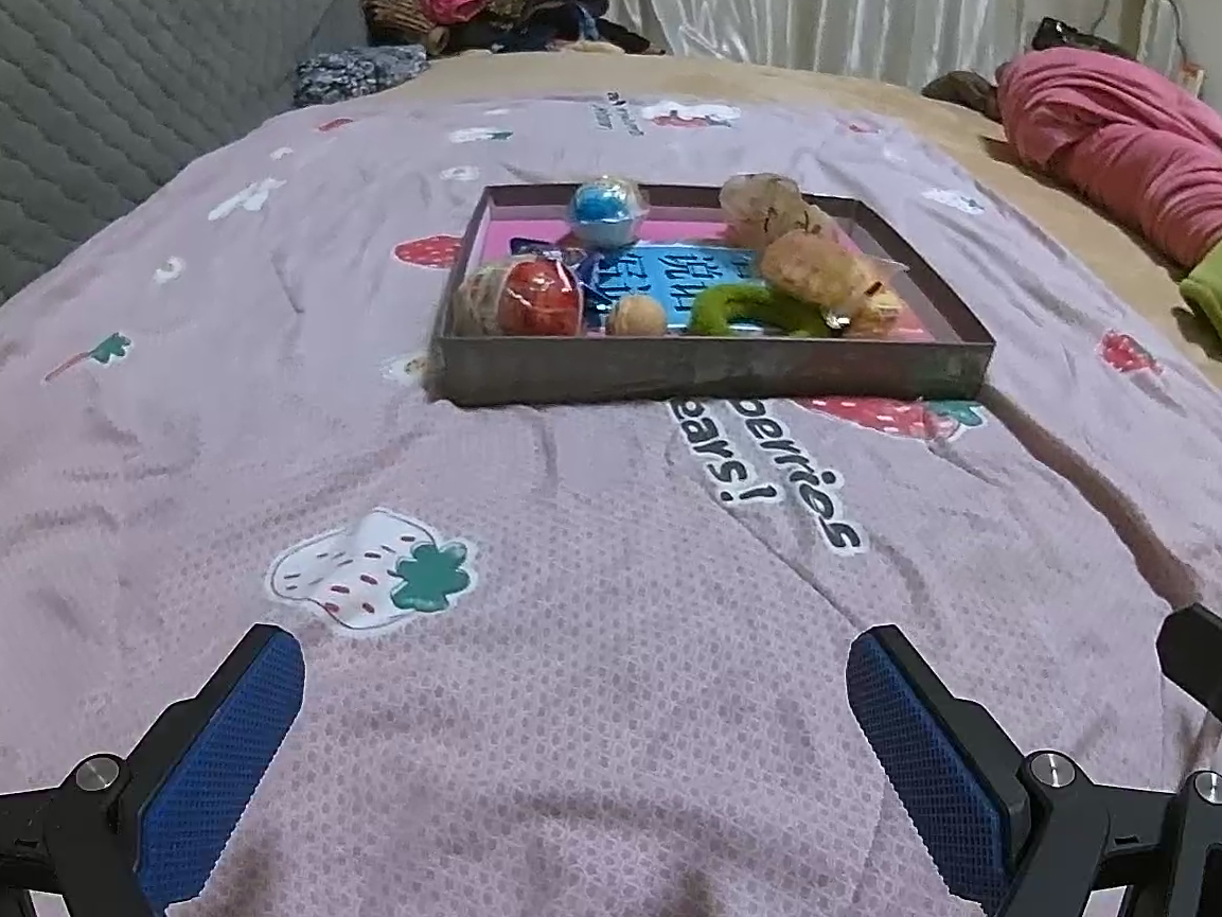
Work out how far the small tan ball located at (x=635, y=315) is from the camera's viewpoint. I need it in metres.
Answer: The camera is 0.330 m from the small tan ball located at (x=635, y=315).
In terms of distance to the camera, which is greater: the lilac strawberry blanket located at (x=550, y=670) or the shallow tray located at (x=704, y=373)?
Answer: The shallow tray lies farther out.
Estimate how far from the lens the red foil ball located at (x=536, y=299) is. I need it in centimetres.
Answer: Looks like 31.0 cm.
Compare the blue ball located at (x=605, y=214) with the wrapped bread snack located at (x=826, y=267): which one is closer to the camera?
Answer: Going with the wrapped bread snack.
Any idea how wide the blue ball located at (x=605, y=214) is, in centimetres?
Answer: Best guess: 5.3 cm.
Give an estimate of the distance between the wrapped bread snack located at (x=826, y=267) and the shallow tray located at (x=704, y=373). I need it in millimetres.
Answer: Roughly 98 mm.
